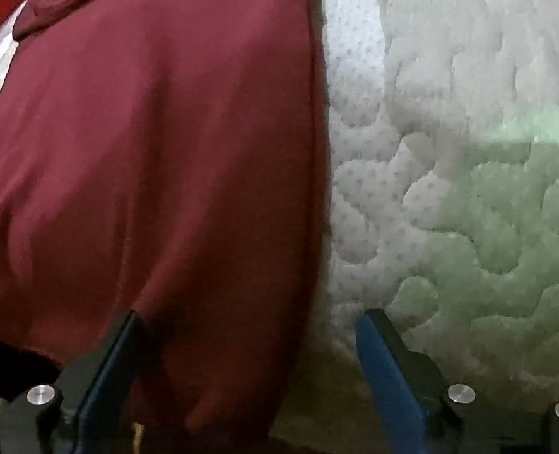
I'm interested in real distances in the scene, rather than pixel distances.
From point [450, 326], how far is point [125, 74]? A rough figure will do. 19 centimeters
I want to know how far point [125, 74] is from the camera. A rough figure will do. 19 centimeters
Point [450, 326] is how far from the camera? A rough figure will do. 11 centimeters
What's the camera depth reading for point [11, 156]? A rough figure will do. 21 centimeters
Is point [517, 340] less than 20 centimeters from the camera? yes
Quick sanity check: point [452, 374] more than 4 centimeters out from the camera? yes
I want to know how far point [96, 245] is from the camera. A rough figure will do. 15 centimeters
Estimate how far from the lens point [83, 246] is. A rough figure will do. 16 centimeters
